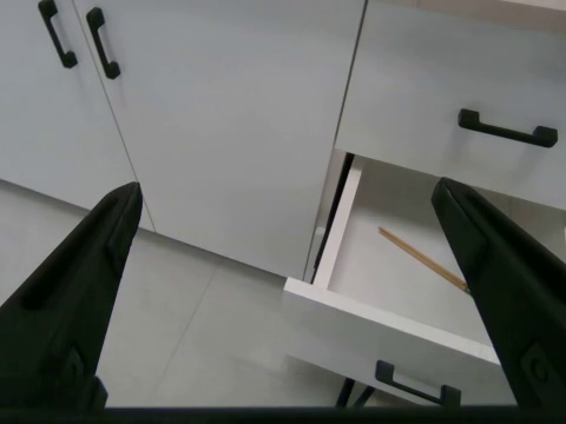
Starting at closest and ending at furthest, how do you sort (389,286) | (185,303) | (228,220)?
(389,286) → (228,220) → (185,303)

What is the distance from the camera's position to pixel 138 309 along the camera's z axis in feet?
3.099

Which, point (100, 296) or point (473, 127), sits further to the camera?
point (473, 127)

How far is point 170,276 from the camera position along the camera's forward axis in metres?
1.000

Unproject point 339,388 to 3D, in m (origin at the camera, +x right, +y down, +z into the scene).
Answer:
(0.127, 0.401, 0.869)

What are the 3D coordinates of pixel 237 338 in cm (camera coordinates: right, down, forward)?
(-11.1, 30.8, 92.0)

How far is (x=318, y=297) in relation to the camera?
0.422 meters

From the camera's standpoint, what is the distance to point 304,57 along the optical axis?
457 millimetres

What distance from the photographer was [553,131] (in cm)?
43.6

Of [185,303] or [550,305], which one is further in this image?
[185,303]

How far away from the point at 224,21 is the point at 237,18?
18mm

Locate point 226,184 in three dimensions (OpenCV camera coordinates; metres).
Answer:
(-0.102, -0.050, 0.686)

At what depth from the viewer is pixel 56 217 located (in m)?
1.082

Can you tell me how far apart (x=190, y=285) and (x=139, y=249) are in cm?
18.5

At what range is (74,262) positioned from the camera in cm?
9.0

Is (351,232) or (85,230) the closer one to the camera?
(85,230)

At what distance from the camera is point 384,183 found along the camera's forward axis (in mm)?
745

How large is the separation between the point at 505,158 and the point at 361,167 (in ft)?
0.616

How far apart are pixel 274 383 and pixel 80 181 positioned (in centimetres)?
63.7

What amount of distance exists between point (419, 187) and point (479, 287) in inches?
26.35

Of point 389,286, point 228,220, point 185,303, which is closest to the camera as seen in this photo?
point 389,286

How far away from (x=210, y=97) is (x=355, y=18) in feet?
0.762

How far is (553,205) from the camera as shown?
0.517 metres
